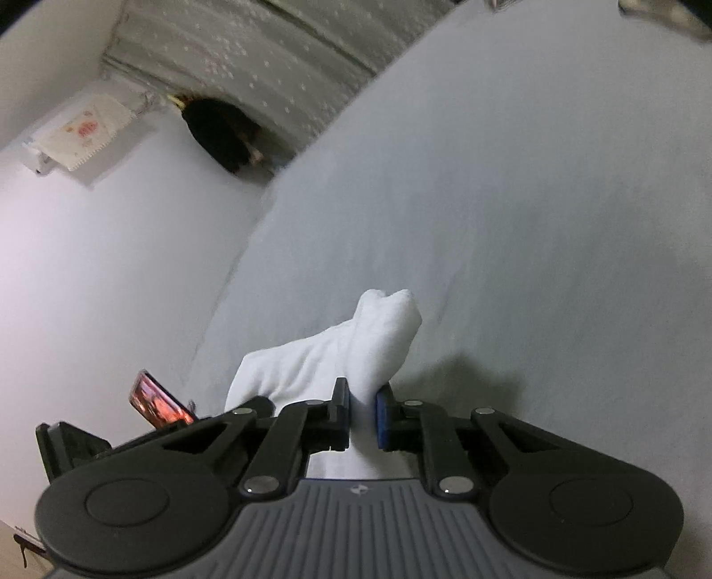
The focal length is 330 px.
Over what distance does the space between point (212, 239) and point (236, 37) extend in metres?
1.569

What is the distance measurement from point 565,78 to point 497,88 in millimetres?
87

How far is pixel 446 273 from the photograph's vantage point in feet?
0.635

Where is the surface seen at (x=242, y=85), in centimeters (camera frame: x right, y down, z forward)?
(-89.6, -172.3, 203.3)

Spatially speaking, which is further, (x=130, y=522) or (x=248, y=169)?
(x=248, y=169)

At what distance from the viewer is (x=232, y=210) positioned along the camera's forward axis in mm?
2316

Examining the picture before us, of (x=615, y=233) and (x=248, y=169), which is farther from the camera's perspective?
(x=248, y=169)

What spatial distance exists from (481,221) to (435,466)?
0.540 ft

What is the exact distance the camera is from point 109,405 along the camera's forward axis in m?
1.332

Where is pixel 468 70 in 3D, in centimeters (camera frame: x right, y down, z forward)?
(14.2, -30.5, 33.0)

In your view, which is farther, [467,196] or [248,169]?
[248,169]

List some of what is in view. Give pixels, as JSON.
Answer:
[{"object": "garment", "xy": [356, 342]}]

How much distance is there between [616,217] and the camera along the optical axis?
4.30 inches

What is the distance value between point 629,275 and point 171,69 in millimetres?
3100

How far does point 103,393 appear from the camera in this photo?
133.1 cm

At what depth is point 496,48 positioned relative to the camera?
29.6cm

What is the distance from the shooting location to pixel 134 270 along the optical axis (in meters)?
1.678

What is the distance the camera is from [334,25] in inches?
64.07
